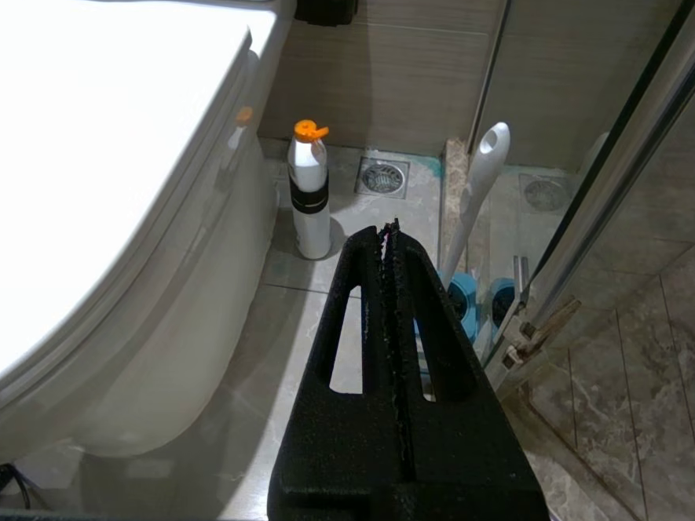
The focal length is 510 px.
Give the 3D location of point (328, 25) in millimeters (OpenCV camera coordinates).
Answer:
(-32, -374, 801)

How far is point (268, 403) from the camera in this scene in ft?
2.417

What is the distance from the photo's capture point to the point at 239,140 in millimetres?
504

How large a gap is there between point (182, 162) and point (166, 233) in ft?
0.195

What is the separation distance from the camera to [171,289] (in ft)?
1.442

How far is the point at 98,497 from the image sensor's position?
2.195 feet

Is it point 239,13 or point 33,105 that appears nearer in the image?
point 33,105

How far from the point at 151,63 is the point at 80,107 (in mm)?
82

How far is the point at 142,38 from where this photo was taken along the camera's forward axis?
0.505 m

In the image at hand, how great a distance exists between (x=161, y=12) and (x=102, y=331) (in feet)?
1.191

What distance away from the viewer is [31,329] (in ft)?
1.046

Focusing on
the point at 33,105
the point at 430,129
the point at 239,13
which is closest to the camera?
the point at 33,105

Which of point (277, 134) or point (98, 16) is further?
point (277, 134)

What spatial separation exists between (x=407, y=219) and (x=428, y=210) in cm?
4.6

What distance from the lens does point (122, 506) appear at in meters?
0.657

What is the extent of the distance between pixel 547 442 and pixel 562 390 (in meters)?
0.082

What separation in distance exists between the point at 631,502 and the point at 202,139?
0.674 metres

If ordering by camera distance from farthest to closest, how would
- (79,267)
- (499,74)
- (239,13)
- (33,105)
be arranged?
(499,74) → (239,13) → (33,105) → (79,267)

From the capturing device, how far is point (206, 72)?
466 millimetres

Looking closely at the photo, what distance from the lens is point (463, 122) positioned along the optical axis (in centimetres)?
93.5

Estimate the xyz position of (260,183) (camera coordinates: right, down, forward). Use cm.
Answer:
(-13.9, -12.1, 79.0)

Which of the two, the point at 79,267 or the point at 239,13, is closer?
the point at 79,267

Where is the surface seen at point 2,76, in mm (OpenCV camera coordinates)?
(-337, -180, 476)
